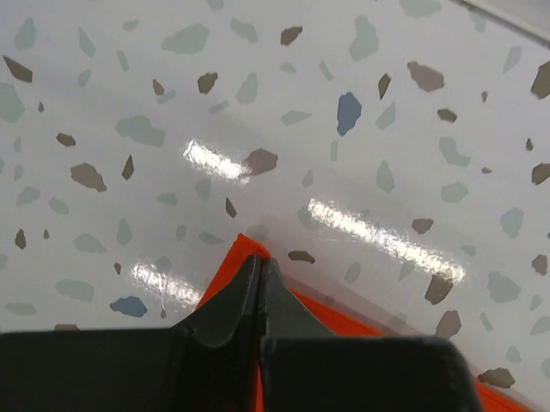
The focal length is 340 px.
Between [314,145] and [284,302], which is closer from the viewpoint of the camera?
[284,302]

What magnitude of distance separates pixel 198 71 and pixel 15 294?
0.512 feet

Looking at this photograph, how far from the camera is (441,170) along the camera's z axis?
173 mm

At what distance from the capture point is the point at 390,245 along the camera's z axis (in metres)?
0.176

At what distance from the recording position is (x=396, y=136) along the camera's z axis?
0.172m

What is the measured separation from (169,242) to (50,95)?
3.90 inches

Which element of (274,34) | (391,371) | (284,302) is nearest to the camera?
(391,371)

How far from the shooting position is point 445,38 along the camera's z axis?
0.169 meters

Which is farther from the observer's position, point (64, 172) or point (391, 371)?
point (64, 172)

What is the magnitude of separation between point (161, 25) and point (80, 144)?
0.247ft

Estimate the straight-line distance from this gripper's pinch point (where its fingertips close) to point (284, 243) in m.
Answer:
0.031

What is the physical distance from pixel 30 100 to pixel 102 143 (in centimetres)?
4.4

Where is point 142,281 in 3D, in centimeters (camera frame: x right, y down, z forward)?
(-7.4, 3.9, 17.9)

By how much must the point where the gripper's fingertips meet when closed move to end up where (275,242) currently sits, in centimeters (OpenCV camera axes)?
(0.5, -0.7, 2.8)

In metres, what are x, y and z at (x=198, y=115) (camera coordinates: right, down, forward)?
(-0.043, -0.048, 0.173)

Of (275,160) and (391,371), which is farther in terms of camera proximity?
(275,160)

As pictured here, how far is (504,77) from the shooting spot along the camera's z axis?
0.169 meters

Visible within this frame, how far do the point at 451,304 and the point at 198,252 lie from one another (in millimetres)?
137

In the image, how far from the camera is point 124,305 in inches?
7.08

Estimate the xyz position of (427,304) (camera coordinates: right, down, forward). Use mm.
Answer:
(78, 51, 177)

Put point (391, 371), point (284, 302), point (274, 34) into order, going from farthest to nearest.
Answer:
point (274, 34) → point (284, 302) → point (391, 371)

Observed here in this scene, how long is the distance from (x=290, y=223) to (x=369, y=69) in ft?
0.292

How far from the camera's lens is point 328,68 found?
171 millimetres

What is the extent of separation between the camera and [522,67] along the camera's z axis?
0.169 meters

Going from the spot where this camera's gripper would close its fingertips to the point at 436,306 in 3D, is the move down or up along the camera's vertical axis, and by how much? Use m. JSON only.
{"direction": "down", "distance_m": 0.028}

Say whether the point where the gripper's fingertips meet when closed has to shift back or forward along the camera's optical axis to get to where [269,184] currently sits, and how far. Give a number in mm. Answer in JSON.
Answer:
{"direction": "forward", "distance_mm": 26}

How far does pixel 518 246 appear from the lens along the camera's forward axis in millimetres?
175
